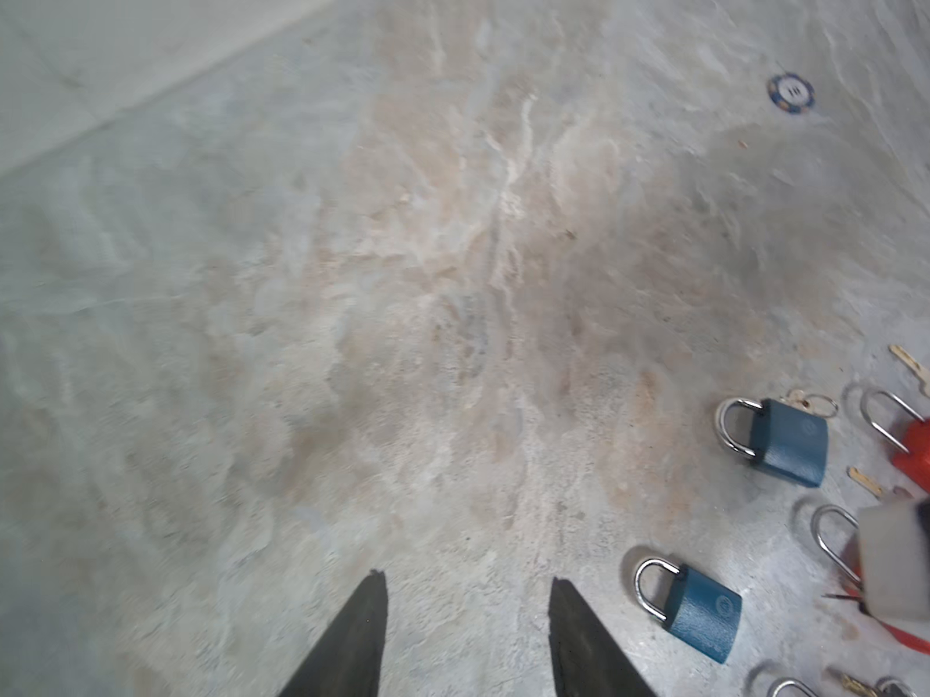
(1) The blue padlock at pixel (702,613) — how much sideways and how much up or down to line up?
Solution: right: 5.4in and down: 5.1in
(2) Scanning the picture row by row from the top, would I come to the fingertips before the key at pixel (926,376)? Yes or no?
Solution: no
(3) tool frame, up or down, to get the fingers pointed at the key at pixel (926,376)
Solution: down
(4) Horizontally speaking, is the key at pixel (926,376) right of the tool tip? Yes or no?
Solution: yes
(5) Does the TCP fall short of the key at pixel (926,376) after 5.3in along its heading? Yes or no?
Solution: yes
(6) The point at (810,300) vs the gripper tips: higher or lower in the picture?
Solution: higher
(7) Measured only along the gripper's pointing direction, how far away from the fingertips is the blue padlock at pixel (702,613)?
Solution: 3.1in
